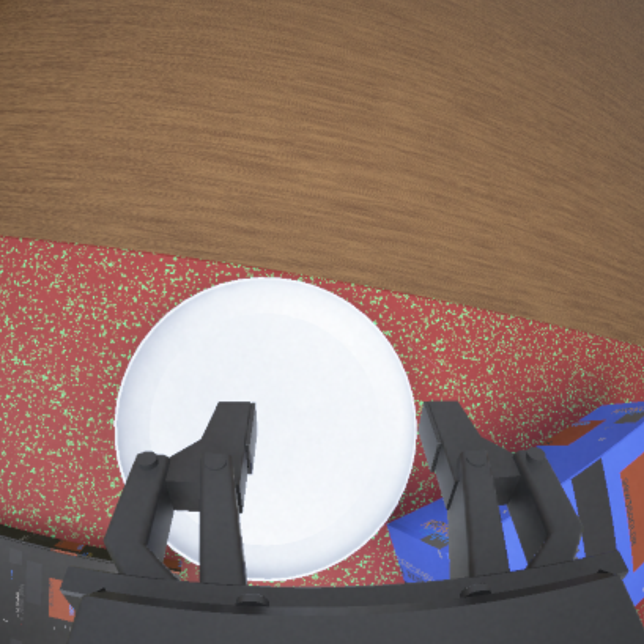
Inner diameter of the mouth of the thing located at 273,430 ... 0.158 meters
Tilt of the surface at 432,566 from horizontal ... 90 degrees
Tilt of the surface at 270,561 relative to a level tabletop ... 28 degrees
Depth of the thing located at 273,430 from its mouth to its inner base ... 0.013 meters
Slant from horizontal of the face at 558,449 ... 90 degrees
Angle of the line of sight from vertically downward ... 20 degrees
